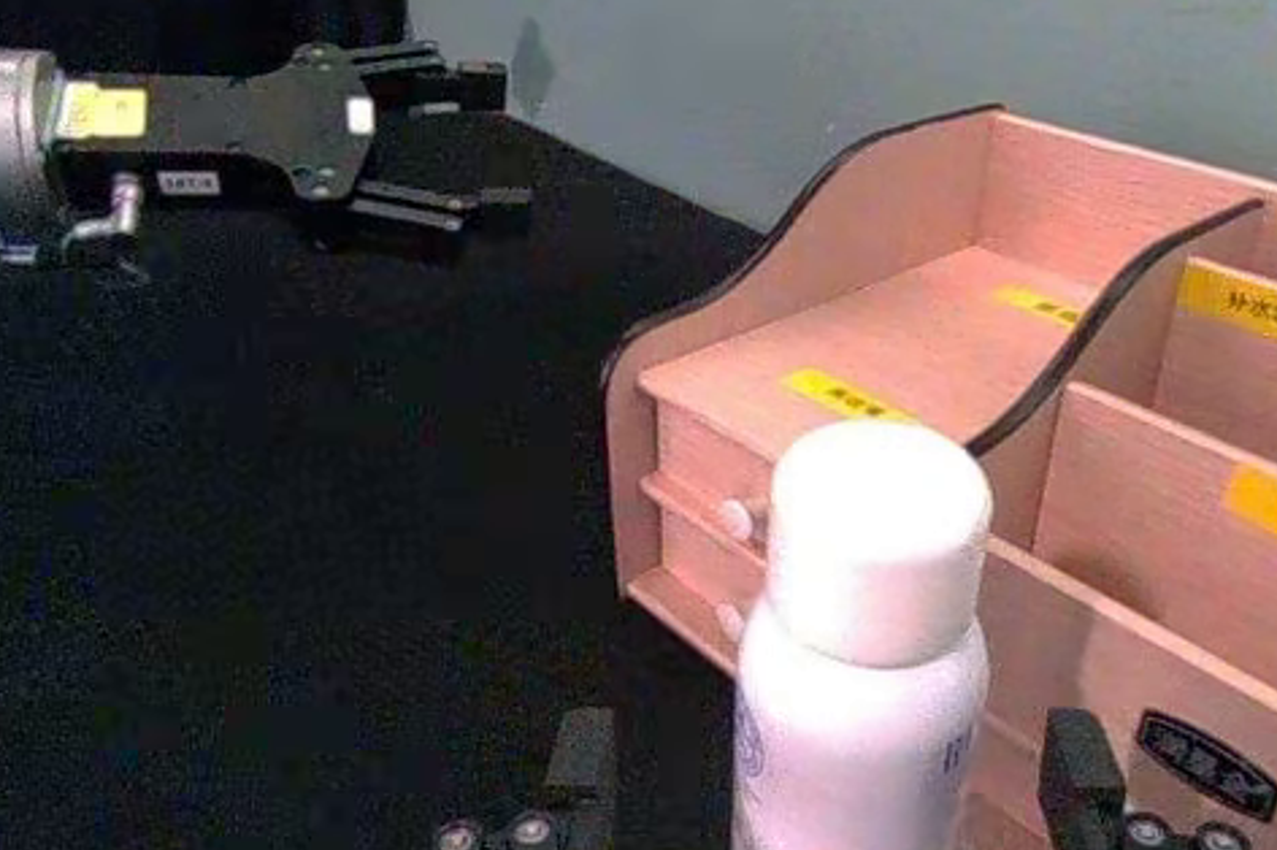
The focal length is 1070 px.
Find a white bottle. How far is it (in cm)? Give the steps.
Pixel: (861, 648)
Endpoints: (736, 691), (982, 700)
Span in the image = sqrt((982 - 736)^2 + (700 - 691)^2) = 246 px
True span ≈ 4.1 cm
Distance = focal length * true span / span in the image = 1070 * 4.1 / 246 = 17.8 cm
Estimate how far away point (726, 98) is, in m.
0.657
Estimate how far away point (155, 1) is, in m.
0.827
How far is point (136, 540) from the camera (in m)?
0.376
